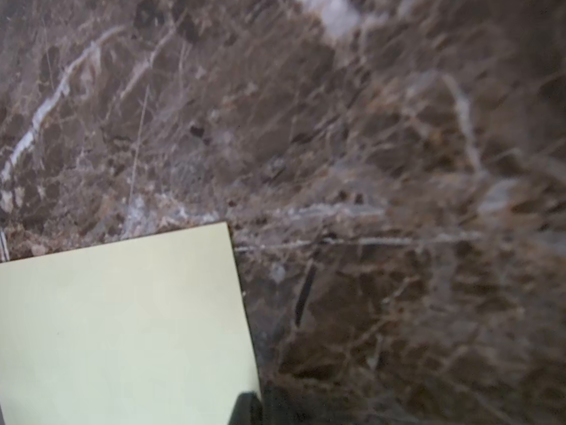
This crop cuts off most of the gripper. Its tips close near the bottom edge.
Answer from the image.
- the paper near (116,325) side relative to gripper (left/right): left
- remaining fingertip advance to the paper (centimeters): 3.8
